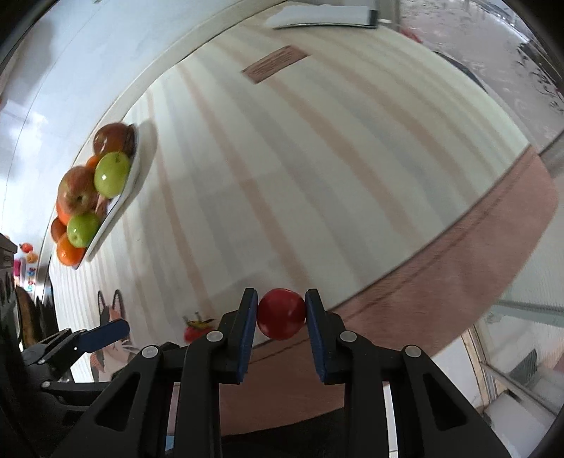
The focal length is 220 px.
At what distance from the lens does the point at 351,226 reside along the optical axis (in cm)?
14.6

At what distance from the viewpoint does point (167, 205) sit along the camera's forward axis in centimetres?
20.9

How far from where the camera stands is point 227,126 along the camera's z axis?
200 mm

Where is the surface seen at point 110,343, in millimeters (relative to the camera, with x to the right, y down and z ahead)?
(-147, 90, 129)

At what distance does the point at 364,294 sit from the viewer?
0.14 metres

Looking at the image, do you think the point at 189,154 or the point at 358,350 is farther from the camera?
the point at 189,154

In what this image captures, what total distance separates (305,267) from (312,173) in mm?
71

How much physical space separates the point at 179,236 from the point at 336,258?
0.478ft

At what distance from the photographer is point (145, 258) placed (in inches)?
8.27

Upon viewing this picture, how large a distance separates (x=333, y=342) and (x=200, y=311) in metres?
0.14

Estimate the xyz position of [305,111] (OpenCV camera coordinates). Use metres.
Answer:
(0.023, -0.116, 0.173)

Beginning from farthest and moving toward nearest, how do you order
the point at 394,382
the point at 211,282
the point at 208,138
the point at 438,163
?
the point at 208,138
the point at 211,282
the point at 438,163
the point at 394,382

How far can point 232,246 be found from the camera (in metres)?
0.17

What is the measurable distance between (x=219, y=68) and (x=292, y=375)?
0.37 m

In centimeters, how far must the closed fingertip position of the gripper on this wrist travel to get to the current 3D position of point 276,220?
6.2

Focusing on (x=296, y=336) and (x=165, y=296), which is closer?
(x=296, y=336)

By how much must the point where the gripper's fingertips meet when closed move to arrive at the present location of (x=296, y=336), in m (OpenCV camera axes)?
(0.010, 0.033, 0.015)

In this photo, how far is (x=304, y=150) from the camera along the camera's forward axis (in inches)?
6.57

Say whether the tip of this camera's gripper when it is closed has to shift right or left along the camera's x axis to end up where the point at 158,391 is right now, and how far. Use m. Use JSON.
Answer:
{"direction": "left", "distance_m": 0.038}

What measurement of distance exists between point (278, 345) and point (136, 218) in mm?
219

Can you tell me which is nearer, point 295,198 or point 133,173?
point 295,198

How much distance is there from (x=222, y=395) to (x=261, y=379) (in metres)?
0.05

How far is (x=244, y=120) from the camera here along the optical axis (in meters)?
0.19

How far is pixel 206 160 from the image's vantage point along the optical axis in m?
0.20

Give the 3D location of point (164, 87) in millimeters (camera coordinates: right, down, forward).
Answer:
(-208, -274, 279)

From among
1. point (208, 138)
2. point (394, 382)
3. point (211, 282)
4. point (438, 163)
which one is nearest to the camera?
point (394, 382)

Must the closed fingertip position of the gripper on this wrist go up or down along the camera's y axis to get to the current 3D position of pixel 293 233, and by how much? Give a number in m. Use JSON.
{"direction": "up", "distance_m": 0.041}
